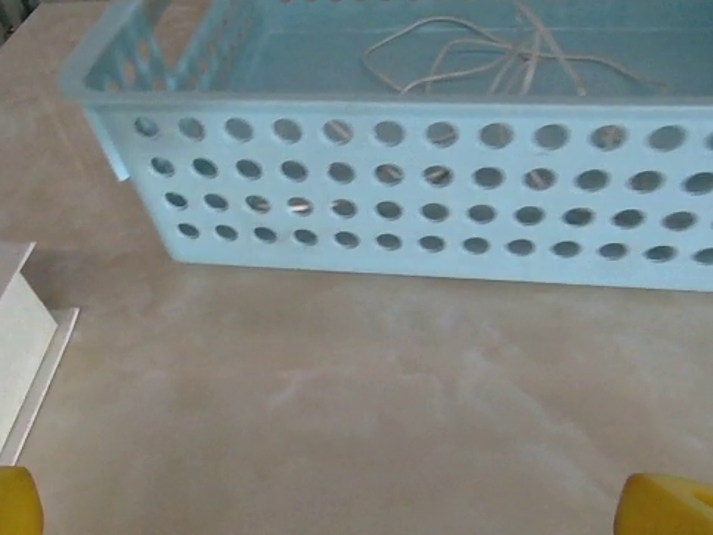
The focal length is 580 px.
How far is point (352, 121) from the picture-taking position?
0.530 ft

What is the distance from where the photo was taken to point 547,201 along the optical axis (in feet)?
0.594

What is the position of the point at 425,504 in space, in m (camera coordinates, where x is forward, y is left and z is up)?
(0.166, -0.020, -0.069)

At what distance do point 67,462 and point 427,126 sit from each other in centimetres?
15.1

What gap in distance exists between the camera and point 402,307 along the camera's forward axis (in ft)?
0.703

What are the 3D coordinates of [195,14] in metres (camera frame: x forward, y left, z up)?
(0.274, 0.077, 0.120)

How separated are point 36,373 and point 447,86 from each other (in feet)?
0.760

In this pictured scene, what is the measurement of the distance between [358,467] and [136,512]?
0.068 metres

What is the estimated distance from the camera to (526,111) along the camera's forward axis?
15.5 centimetres

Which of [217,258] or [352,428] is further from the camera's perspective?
[217,258]

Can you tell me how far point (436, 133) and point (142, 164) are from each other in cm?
9.4

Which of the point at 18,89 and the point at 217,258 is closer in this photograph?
the point at 217,258

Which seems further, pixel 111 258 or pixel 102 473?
pixel 111 258

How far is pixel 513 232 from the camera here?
0.635ft

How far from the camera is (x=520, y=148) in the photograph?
6.50 inches

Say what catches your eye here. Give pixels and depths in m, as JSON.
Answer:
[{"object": "light blue basket", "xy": [448, 212], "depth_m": 0.189}]

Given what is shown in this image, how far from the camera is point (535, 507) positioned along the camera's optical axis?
165 millimetres

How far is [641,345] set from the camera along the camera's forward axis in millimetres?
200
